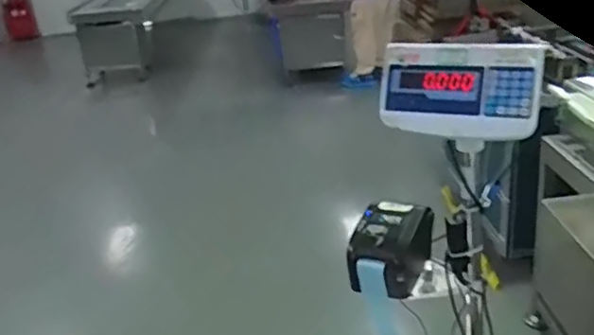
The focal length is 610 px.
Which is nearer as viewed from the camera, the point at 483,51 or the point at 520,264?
the point at 483,51

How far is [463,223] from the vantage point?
1.29 meters

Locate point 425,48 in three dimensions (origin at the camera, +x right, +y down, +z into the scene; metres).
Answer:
(0.231, -0.214, 1.104)

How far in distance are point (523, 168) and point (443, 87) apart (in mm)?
1234

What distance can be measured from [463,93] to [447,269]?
454mm

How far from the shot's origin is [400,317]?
1.93 m

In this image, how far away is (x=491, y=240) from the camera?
2.50 metres

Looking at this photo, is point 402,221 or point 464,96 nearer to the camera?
point 464,96

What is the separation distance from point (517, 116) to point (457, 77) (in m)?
0.13

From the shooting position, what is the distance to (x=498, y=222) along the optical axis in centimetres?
231.6

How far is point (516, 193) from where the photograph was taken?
2.23 metres

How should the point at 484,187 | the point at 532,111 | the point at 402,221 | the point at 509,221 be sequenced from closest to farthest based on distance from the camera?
the point at 532,111 → the point at 484,187 → the point at 402,221 → the point at 509,221

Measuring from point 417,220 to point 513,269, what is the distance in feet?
4.15

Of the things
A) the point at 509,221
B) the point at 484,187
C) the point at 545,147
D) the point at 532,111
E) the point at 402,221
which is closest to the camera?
the point at 532,111

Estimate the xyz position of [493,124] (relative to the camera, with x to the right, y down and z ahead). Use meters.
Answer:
(0.341, -0.075, 1.061)

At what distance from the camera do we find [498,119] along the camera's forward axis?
3.445ft

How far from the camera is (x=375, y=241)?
1.37 metres

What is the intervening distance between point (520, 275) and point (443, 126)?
1.58 m

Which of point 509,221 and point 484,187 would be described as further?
point 509,221

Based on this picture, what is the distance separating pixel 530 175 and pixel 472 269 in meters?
0.98

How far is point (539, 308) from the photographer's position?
2.20 metres

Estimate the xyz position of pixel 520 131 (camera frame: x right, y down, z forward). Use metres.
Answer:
(0.382, -0.062, 1.044)

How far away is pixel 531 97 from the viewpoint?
40.24 inches
